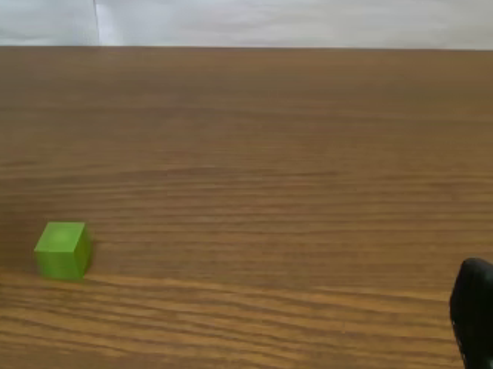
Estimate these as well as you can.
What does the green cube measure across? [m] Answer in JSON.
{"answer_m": 0.034}
